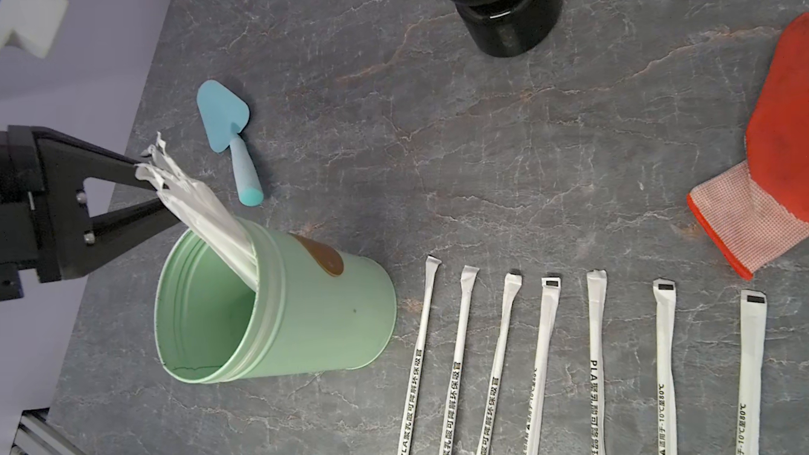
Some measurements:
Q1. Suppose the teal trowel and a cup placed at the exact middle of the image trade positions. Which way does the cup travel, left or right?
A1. left

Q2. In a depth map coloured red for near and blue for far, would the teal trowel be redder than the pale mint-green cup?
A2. no

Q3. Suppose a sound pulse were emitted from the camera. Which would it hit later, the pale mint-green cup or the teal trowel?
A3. the teal trowel

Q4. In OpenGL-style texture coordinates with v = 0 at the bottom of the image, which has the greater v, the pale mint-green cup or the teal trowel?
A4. the teal trowel

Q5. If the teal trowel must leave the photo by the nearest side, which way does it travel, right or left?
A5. left

